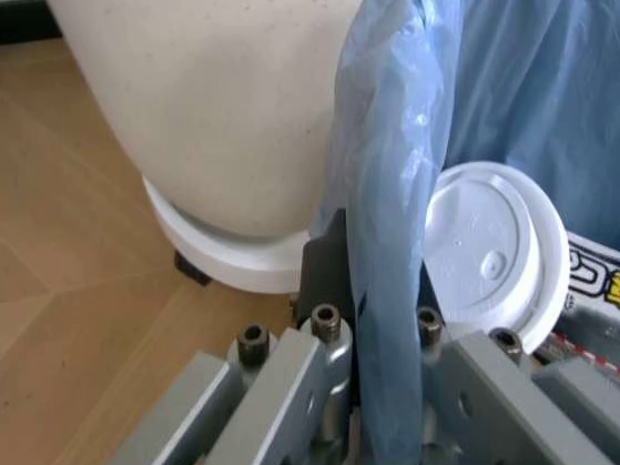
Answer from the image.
Next: the white plastic cup lid located at (495, 256) or the spot at (373, 354), which is closer to the camera?

It looks like the spot at (373, 354) is nearer.

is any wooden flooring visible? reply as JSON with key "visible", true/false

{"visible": true}

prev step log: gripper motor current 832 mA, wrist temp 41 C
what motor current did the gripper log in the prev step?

832 mA

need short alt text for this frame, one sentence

A gripper holds a bunched-up piece of blue plastic next to a large off-white pot.

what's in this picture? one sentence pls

Wrist view of grey gripper fingers around translucent blue plastic, with a white disposable cup lid and printed packaging on the right and a big pale pot on a white base behind, over a wood floor.

